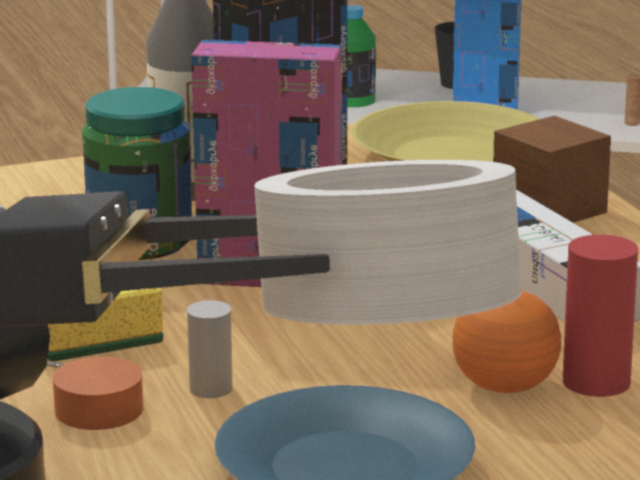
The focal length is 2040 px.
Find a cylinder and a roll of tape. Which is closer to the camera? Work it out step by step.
Cylinder: at (210, 349), depth: about 118.7 cm
Roll of tape: at (392, 240), depth: about 74.2 cm
Compare the depths: 74.2 < 118.7
Answer: roll of tape
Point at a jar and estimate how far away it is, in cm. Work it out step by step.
Position in the image: (140, 153)
Opposite edges: (83, 152), (189, 152)
Apparent size = 189 - 83 = 106 px
Real size: about 7.2 cm
Depth = focal length * real size / apparent size = 2040 * 7.2 / 106 = 138.6 cm
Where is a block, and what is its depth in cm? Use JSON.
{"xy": [558, 165], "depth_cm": 143.4}
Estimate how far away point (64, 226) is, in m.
0.752
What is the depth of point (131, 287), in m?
0.736
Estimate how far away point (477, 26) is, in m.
2.911
